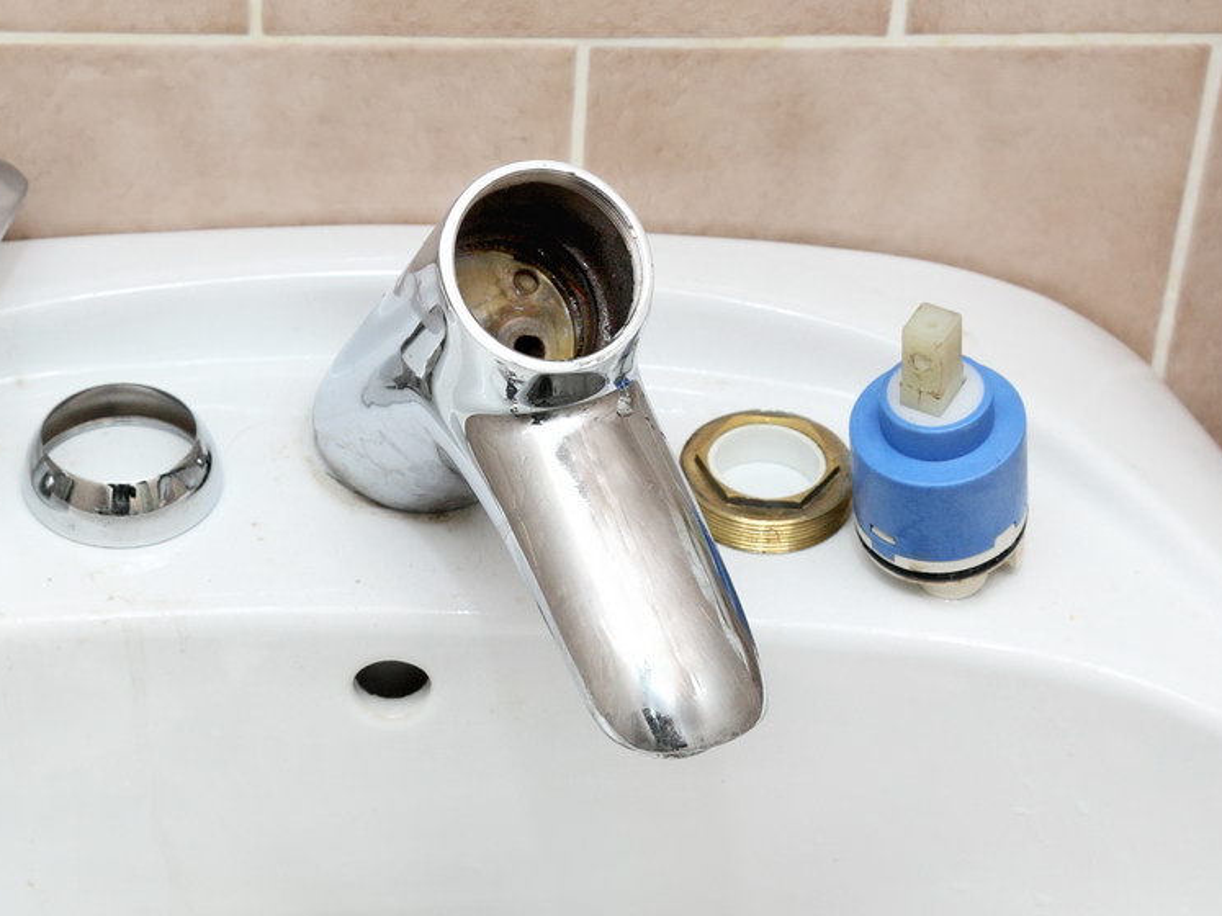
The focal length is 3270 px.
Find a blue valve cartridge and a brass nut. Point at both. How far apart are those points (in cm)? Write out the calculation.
Blue valve cartridge: at (939, 462), depth ≈ 77.8 cm
Brass nut: at (768, 511), depth ≈ 81.2 cm
Difference across the image ≈ 3.8 cm
Depth difference = 81.2 - 77.8 = 3.4 cm
Straight-line distance = √(difference across the image² + depth difference²) = √(3.8² + 3.4²) = 5.1 cm
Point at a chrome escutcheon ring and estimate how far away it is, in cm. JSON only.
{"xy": [123, 499], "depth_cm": 80.8}
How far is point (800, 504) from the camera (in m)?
0.813
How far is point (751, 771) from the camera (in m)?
0.819
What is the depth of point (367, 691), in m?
0.819
